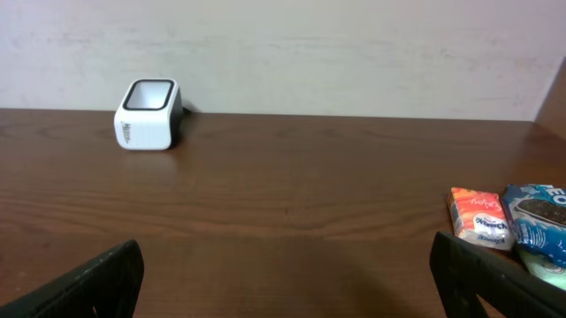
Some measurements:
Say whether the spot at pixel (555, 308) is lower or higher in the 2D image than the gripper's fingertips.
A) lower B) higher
A
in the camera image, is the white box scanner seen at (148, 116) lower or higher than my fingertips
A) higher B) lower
A
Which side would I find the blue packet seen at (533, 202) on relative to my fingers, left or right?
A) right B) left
A
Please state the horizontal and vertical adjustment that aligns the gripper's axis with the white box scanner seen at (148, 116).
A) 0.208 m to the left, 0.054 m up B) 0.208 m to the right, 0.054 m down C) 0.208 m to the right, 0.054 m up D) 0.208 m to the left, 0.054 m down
D
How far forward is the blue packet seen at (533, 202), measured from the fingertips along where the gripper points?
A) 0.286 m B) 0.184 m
B
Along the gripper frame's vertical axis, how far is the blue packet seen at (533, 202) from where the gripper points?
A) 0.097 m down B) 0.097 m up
A
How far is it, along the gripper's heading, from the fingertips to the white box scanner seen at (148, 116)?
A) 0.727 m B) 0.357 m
B
